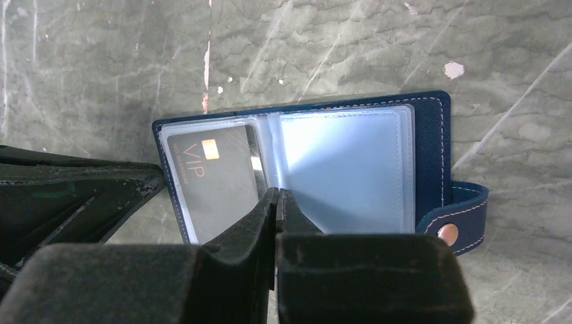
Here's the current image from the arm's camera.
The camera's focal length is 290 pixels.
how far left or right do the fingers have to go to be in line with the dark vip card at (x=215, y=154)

Left by 1.5 in.

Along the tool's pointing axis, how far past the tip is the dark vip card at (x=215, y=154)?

1.1 in.

